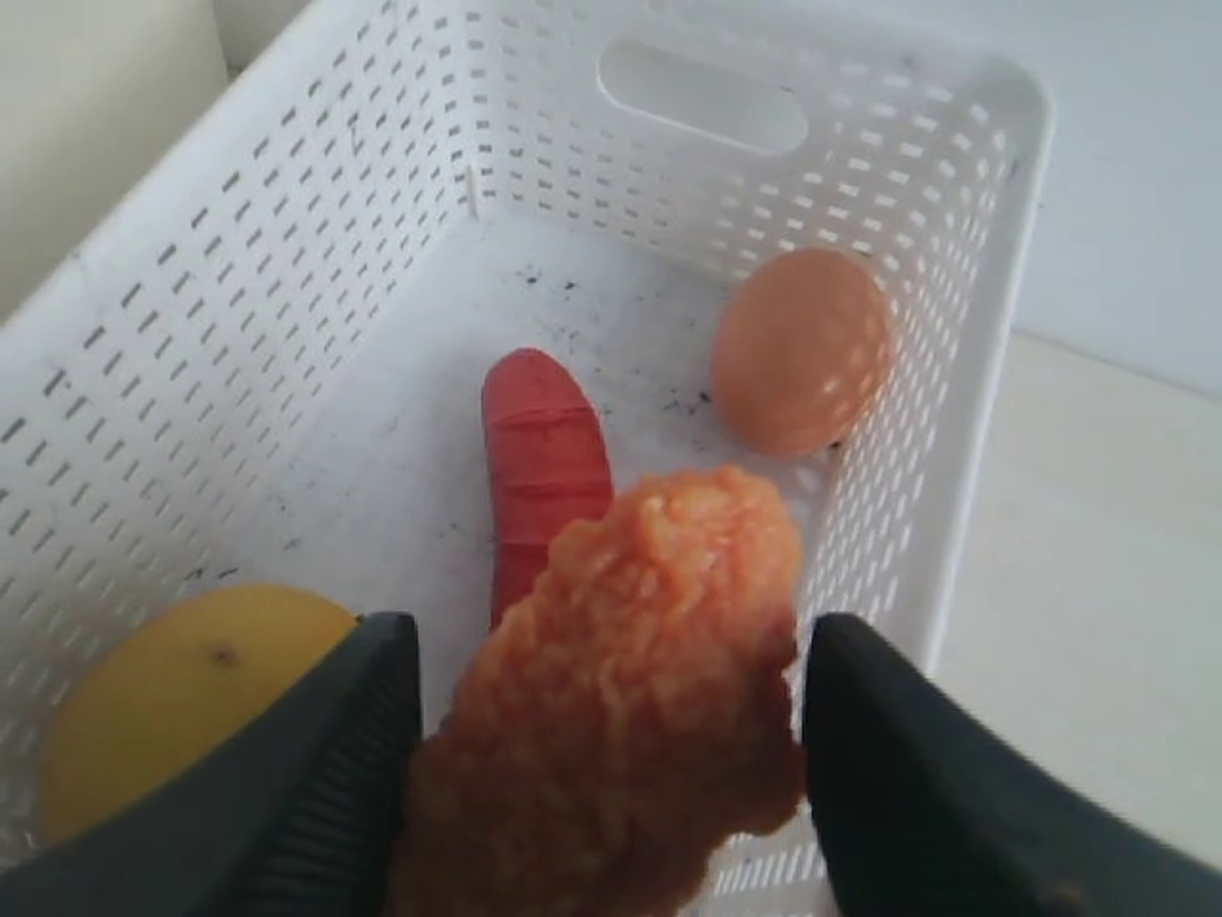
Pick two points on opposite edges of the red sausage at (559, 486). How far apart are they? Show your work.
Real size ~ 2.7 cm
Edges: (492, 489), (612, 485)
Apparent size = sqrt((612 - 492)**2 + (489 - 485)**2) = 120 px
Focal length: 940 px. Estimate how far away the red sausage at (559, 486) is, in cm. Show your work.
Depth = focal length * real size / apparent size = 940 * 2.7 / 120 = 21.1 cm
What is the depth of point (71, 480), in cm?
16.4
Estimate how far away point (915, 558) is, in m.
0.142
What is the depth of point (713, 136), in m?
0.231
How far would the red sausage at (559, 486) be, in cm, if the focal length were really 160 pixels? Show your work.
Depth = focal length * real size / apparent size = 160 * 2.7 / 120 = 3.6 cm
